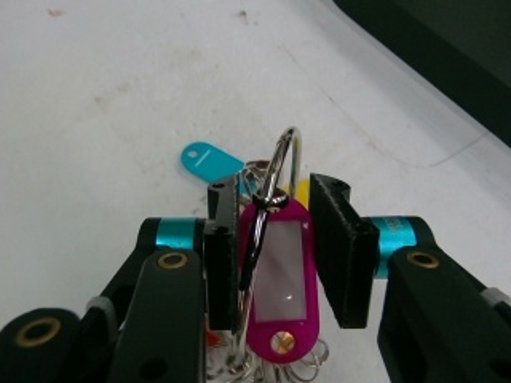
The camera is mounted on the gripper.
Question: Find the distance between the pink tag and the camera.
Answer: Approximately 9.5 centimeters.

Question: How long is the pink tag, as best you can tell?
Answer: Approximately 4.3 centimeters.

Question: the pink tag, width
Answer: Approximately 1.6 centimeters.

